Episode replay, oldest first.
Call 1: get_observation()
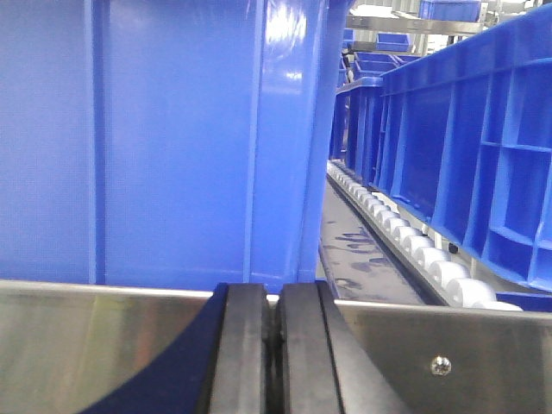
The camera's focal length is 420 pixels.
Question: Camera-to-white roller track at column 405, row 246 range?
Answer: 16.0 inches

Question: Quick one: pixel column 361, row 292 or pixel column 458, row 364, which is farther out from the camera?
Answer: pixel column 361, row 292

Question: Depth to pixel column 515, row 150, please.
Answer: 10.1 inches

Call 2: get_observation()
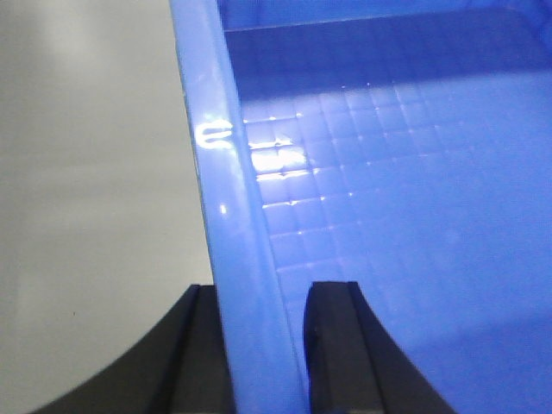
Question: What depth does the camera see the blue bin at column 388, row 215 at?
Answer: 10.8 inches

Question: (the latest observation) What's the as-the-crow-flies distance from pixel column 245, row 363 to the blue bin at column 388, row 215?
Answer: 7.9 inches

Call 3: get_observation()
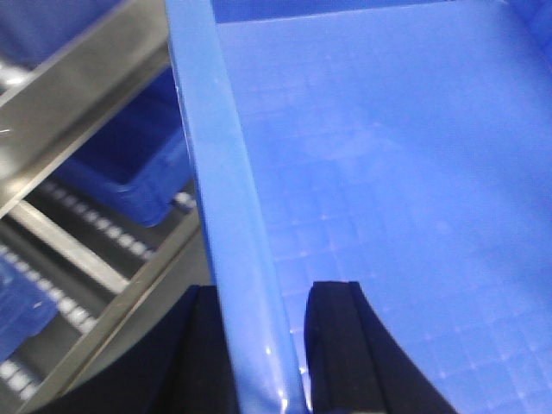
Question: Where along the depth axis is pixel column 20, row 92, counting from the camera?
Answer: 14.8 inches

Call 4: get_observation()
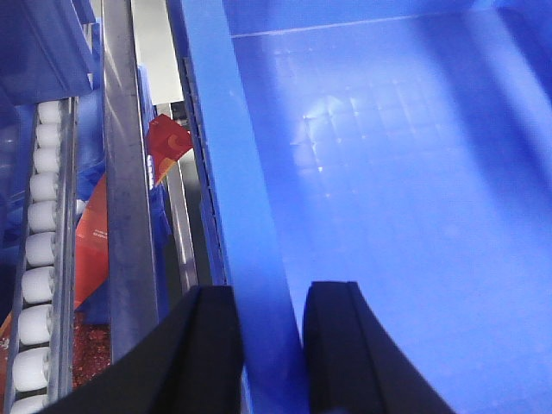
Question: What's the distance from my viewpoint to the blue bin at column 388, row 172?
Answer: 12.2 inches

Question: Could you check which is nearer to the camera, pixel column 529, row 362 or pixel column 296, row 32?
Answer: pixel column 529, row 362

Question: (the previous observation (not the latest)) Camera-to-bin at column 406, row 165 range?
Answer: 12.4 inches

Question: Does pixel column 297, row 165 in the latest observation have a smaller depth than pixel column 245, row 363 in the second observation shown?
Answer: nope

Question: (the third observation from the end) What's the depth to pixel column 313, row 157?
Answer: 11.3 inches

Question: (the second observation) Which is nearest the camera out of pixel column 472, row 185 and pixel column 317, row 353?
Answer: pixel column 317, row 353

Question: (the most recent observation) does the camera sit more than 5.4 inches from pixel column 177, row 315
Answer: nope

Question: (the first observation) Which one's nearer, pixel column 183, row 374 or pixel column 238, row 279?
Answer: pixel column 183, row 374

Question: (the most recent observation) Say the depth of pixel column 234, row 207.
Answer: 5.5 inches

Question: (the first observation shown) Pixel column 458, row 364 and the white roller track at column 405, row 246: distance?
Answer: 8.3 inches

